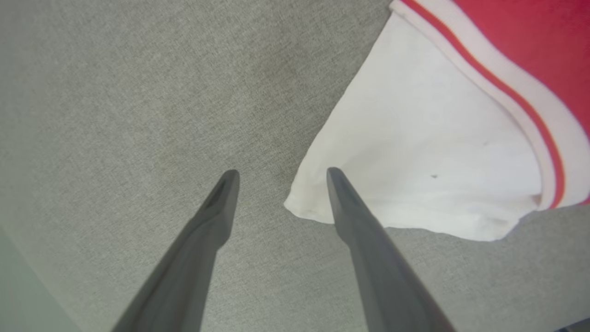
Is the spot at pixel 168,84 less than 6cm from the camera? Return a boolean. false
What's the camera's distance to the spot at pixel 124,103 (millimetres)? 156mm
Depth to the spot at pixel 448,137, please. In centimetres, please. 12.7cm
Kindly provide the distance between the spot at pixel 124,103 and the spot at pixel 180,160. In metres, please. 0.057m
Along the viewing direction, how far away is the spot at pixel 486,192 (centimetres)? 13.2cm
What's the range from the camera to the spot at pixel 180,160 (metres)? 0.156m
